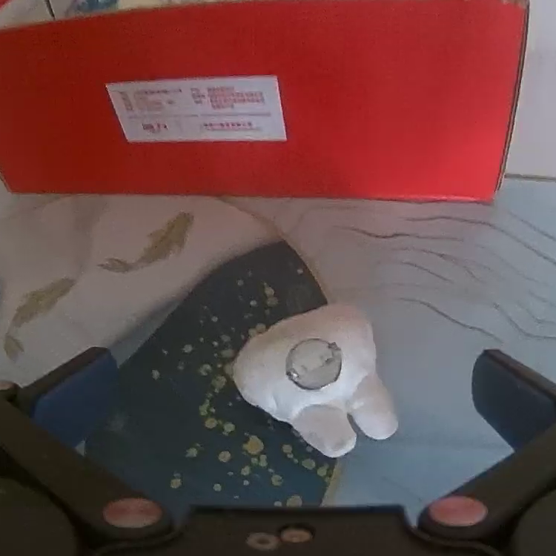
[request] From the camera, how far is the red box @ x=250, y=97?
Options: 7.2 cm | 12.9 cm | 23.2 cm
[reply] 23.2 cm
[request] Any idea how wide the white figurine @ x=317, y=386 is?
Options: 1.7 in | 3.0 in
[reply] 1.7 in
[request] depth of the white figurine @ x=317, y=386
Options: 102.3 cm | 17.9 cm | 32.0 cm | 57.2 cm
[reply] 17.9 cm
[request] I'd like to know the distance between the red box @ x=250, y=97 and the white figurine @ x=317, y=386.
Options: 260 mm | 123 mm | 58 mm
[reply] 123 mm
